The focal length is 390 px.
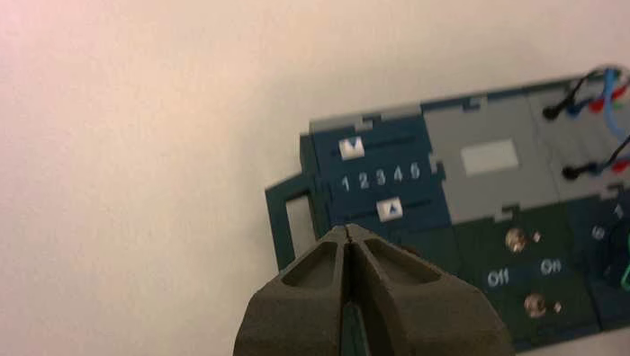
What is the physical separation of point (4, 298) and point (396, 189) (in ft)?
1.275

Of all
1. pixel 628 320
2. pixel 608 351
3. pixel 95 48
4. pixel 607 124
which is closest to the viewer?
pixel 628 320

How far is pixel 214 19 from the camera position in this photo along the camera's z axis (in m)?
0.444

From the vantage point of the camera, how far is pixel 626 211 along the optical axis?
1.077 ft

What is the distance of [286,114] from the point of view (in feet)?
1.393

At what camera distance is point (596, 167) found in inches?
13.02

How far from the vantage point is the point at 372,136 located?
332 mm

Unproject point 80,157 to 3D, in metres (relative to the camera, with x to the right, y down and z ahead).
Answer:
(-0.246, -0.022, 0.409)

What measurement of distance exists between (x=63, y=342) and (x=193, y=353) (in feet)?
0.406

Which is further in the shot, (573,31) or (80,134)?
(573,31)

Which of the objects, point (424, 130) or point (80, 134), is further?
point (80, 134)

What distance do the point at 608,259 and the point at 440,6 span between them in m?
0.321

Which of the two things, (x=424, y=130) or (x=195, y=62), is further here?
(x=195, y=62)

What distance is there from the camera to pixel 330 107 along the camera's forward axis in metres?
0.428

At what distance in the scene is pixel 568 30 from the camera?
17.90 inches

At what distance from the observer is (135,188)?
0.404 metres

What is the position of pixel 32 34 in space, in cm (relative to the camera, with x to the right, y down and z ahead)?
(-31.8, -16.2, 43.6)

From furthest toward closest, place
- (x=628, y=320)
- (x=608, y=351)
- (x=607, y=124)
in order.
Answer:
(x=608, y=351)
(x=607, y=124)
(x=628, y=320)

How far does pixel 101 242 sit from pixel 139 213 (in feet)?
0.152

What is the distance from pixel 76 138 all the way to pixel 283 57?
23.8 cm

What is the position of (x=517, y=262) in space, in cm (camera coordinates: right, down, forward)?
(16.5, 7.0, 31.6)

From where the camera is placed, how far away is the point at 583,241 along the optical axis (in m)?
0.322

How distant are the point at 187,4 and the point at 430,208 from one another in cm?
35.4
